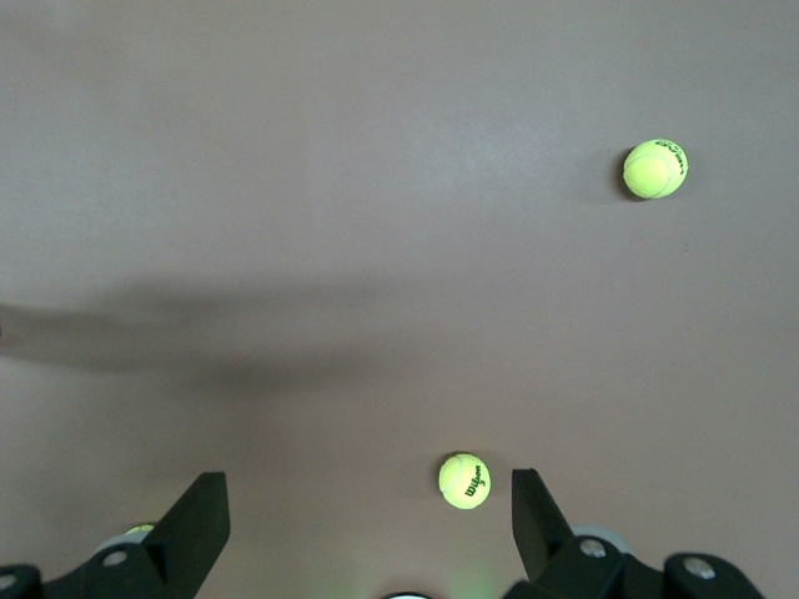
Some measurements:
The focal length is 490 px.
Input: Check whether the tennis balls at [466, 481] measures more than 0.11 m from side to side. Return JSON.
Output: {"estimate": false}
